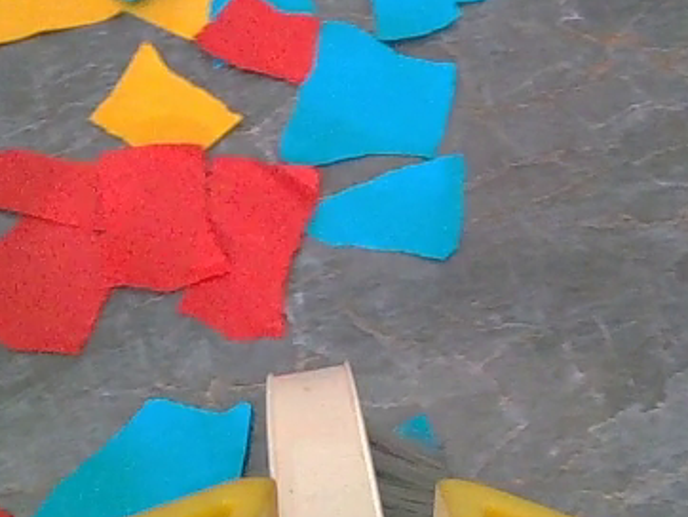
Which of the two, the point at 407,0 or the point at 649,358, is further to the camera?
the point at 407,0

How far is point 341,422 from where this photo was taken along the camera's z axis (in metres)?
0.16

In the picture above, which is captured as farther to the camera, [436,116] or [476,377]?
[436,116]

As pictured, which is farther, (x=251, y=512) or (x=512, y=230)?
(x=512, y=230)

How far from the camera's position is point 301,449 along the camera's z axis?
155mm

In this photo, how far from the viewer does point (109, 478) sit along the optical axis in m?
0.24

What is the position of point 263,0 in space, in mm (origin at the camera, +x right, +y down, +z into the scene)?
(-35, -111, 317)

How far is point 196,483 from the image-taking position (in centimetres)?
24.3

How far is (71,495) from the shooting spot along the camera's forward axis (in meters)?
0.24

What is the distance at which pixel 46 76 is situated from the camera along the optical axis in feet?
1.00

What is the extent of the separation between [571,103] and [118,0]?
196 mm

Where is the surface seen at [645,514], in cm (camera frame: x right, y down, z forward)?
(9.7, 8.2, 23.8)

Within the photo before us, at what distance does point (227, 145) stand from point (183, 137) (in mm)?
17

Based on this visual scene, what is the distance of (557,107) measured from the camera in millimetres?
296

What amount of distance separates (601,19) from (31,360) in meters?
0.26

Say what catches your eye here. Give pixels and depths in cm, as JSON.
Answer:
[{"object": "cream handle", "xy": [329, 498], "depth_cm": 14.7}]

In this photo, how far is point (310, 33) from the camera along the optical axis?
0.31m

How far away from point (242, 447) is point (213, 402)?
0.061 feet
